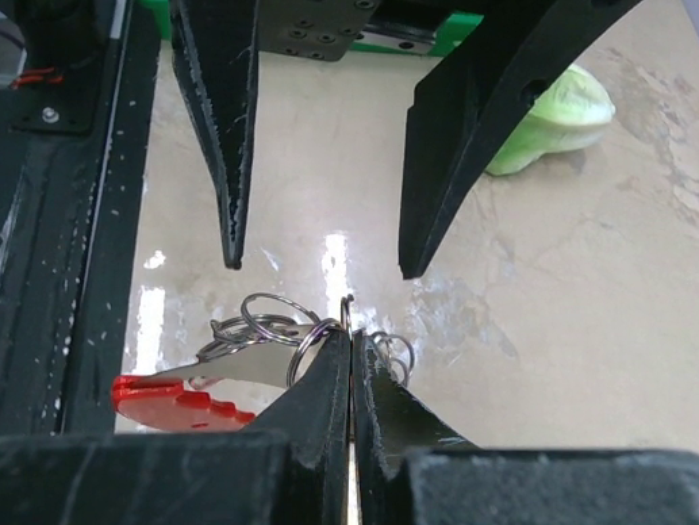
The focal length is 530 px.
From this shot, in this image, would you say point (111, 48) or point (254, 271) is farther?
point (111, 48)

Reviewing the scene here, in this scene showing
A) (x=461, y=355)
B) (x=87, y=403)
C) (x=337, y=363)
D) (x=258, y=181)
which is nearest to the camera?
(x=337, y=363)

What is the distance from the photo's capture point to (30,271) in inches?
17.39

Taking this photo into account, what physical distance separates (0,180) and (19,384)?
7.42 inches

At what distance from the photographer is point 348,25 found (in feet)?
0.57

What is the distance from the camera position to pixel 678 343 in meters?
0.51

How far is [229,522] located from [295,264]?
0.46 meters

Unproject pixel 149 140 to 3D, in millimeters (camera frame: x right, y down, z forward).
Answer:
(-195, -119, 523)

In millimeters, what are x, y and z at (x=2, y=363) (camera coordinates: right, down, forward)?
(-267, 77, 405)

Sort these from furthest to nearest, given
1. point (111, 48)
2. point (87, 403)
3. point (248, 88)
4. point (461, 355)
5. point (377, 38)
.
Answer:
1. point (111, 48)
2. point (461, 355)
3. point (87, 403)
4. point (377, 38)
5. point (248, 88)

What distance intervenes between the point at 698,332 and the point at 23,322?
61.7 centimetres

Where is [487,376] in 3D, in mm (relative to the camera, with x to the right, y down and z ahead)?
(122, 101, 465)

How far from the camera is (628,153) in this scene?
61.4 centimetres

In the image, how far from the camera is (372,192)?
1.751 ft

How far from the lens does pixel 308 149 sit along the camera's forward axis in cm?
54.6

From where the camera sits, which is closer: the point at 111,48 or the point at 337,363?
the point at 337,363

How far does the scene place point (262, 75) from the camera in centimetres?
58.1

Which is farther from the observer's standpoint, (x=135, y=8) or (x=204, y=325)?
(x=135, y=8)

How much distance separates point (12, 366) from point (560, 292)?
480mm

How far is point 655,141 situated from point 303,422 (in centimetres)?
68.3

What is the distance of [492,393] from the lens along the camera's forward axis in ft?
1.50

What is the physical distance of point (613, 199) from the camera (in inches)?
22.79

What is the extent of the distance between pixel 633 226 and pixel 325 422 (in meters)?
0.58
